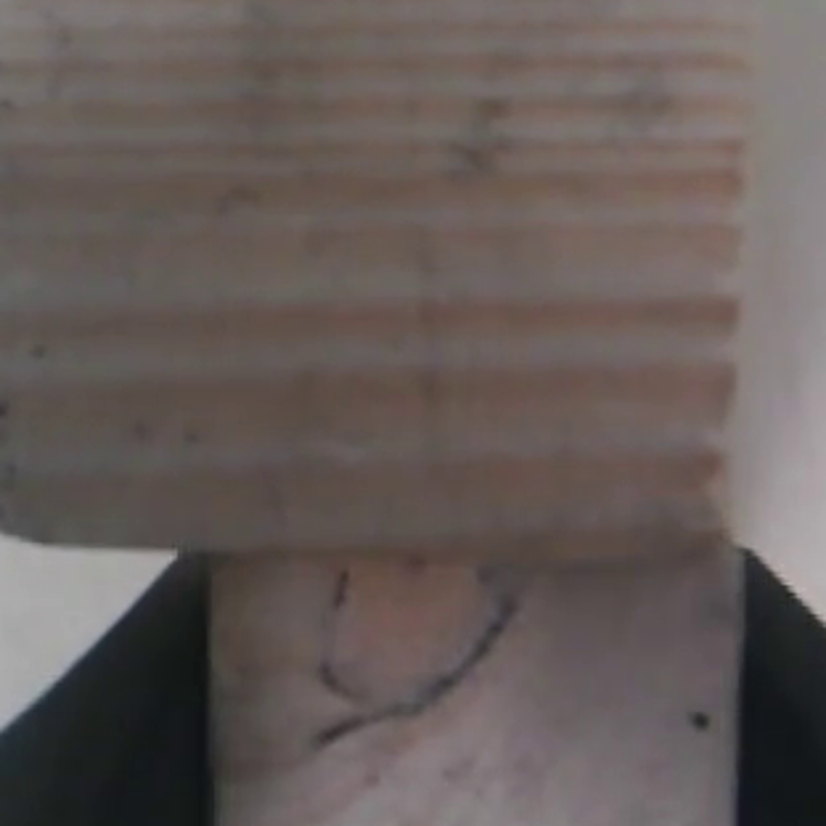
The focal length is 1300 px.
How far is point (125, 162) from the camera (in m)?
0.09
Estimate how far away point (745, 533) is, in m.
0.14
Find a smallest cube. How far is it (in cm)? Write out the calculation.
Position in the image: (467, 755)
Edge pixels: (213, 758), (734, 758)
Size in the image = 734 − 213 = 521 px
True size ≈ 3.8 cm
Distance = focal length × true size / size in the image = 1300 × 3.8 / 521 = 9.5 cm
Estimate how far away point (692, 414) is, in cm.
8.6
